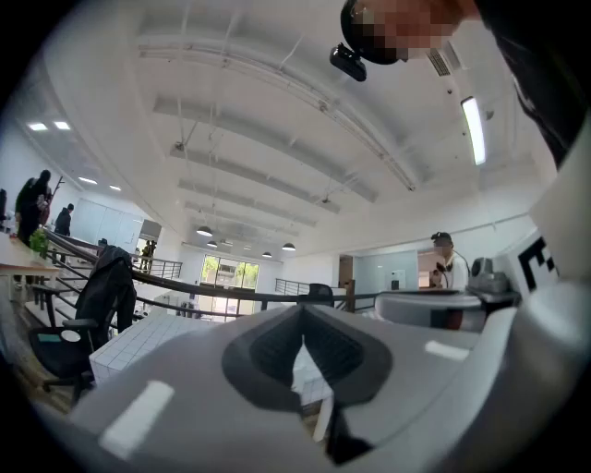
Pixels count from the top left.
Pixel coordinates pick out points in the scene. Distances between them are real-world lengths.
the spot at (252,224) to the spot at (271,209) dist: 4.2 ft
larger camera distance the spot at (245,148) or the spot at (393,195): The spot at (393,195)
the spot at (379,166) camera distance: 8.8 ft
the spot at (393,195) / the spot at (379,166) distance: 4.3 ft
